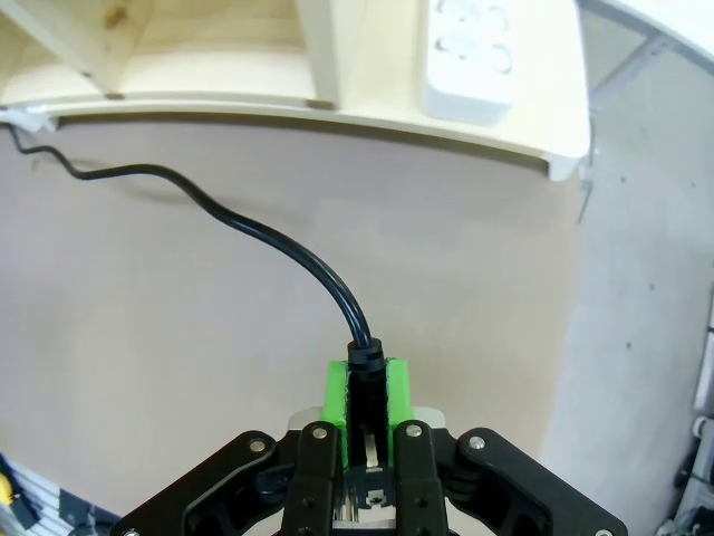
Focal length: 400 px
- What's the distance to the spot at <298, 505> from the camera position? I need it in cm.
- 8.0 cm
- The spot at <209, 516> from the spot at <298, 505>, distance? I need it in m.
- 0.025 m
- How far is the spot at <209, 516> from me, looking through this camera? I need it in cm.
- 8.3 cm
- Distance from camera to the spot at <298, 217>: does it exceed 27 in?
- no
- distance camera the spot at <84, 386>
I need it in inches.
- 13.1 in
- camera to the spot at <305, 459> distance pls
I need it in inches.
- 3.7 in
